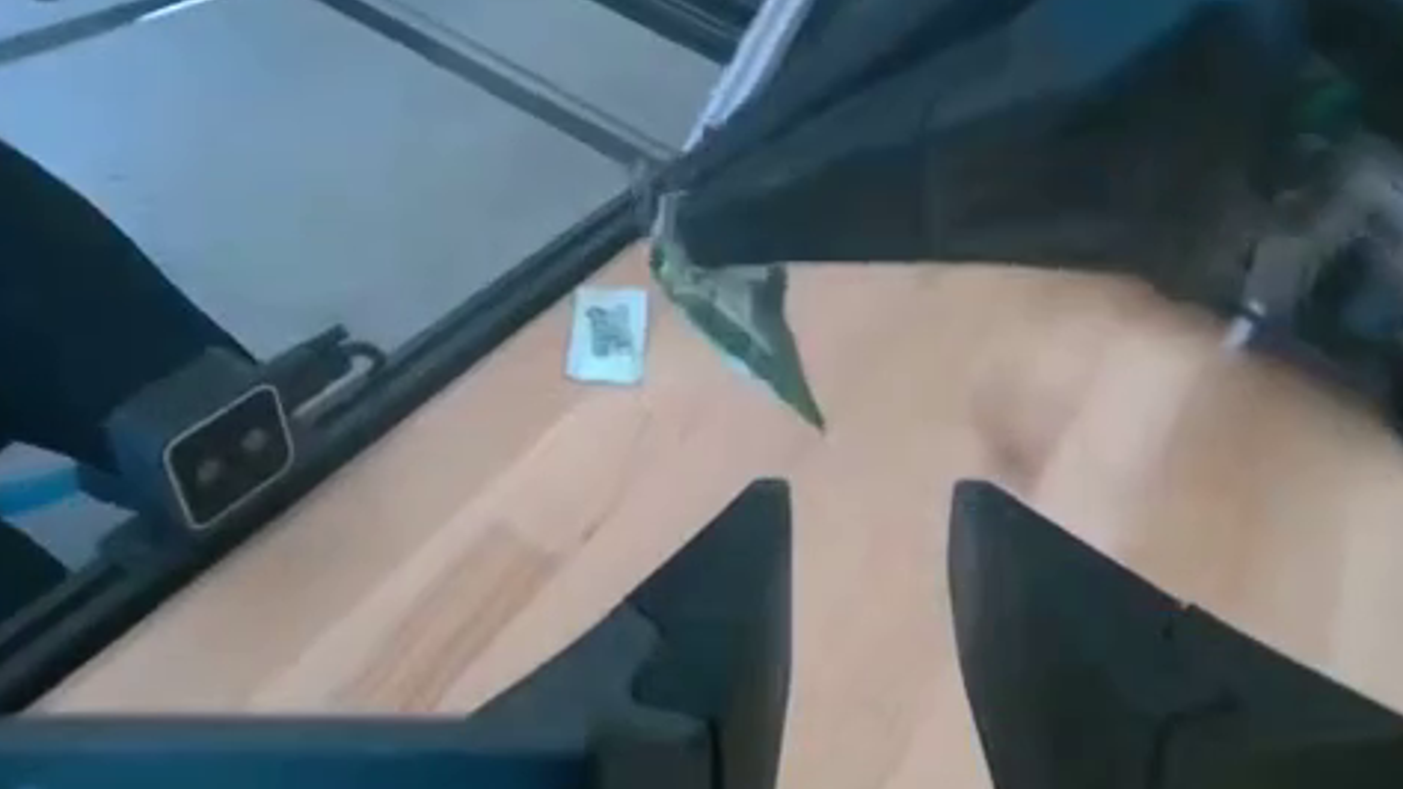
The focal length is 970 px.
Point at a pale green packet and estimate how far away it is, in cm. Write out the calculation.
Pixel: (731, 301)
Edge pixels: (712, 339), (770, 268)
Span in the image = sqrt((770 - 712)^2 + (339 - 268)^2) = 92 px
True span: about 1.4 cm
Distance from the camera = focal length * true span / span in the image = 970 * 1.4 / 92 = 14.8 cm
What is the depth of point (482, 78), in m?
1.894
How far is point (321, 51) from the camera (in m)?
1.839
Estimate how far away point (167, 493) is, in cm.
30.5
